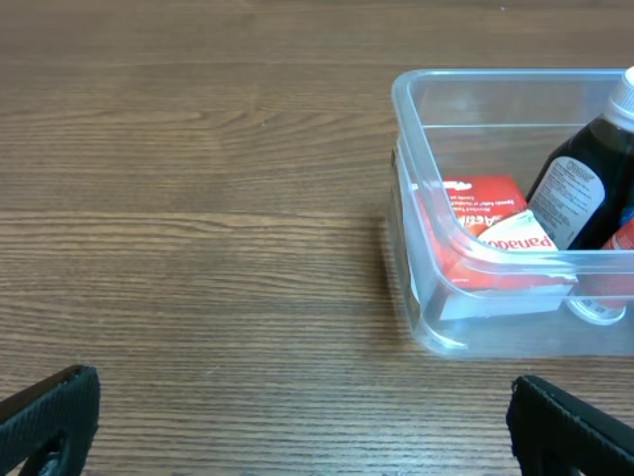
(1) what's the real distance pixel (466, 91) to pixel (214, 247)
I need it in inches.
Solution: 7.0 in.
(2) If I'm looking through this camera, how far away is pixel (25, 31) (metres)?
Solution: 0.457 m.
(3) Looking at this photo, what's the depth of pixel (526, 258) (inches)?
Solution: 6.3 in.
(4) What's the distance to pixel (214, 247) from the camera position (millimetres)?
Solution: 274 mm.
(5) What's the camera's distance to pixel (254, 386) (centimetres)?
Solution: 21.7 cm.
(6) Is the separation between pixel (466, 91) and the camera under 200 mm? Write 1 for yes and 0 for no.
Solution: 0
